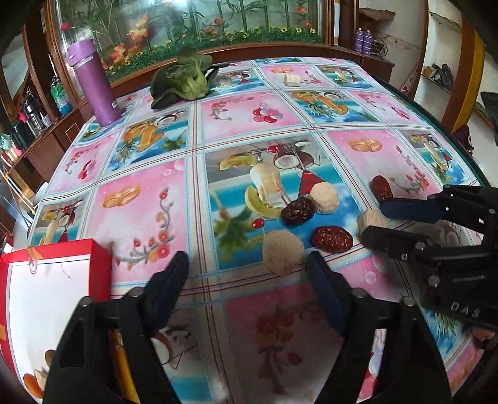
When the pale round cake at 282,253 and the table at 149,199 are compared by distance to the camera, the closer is the pale round cake.
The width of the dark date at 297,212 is 2 centimeters.
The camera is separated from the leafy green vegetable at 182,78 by 25 centimeters.
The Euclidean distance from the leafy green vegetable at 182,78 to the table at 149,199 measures 22 centimeters.
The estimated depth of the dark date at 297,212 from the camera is 13 centimeters.
